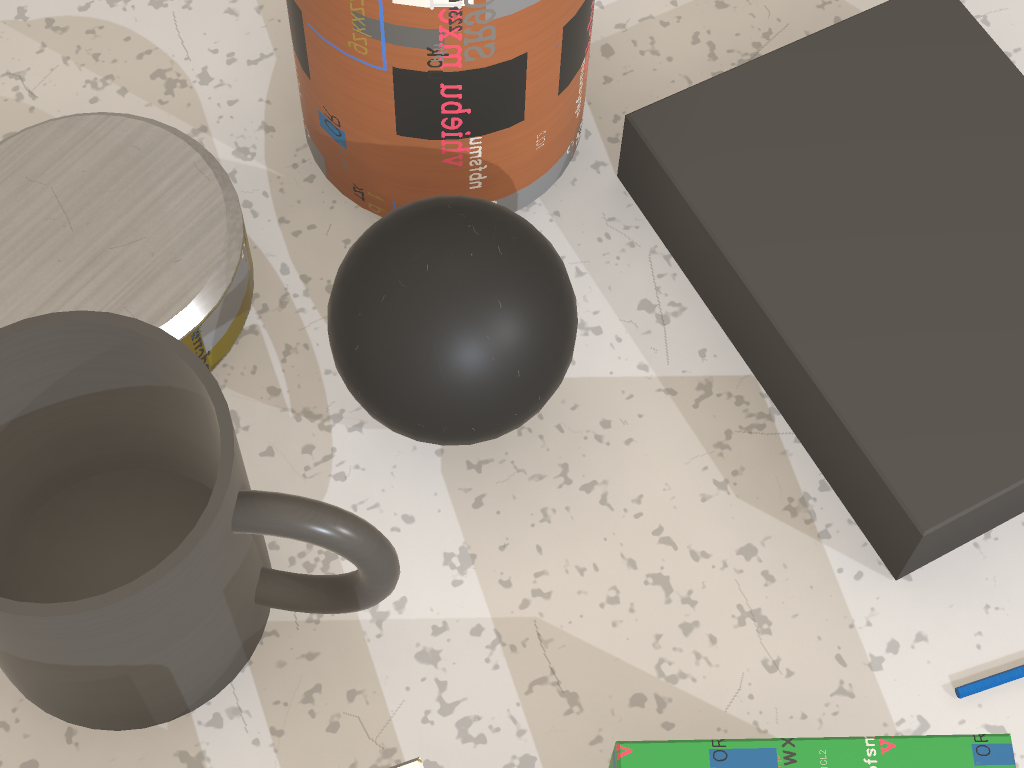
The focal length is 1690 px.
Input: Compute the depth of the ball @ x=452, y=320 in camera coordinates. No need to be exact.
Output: 42 centimeters
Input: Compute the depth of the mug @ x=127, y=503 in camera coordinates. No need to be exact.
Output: 46 centimeters
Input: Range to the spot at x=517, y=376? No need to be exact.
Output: 43 centimeters
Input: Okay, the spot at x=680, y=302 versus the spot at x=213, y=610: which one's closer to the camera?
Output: the spot at x=213, y=610
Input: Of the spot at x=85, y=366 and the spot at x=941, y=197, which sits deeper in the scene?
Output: the spot at x=941, y=197
